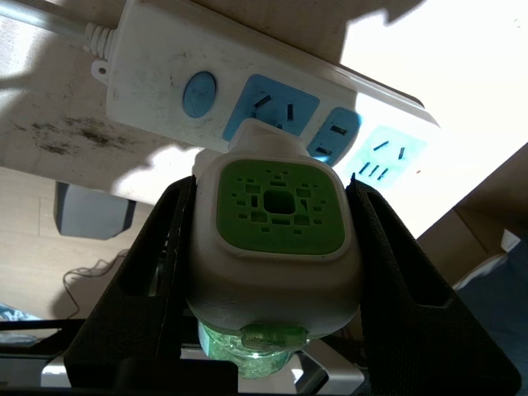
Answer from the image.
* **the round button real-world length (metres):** 0.021
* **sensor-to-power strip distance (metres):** 0.150
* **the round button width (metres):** 0.013
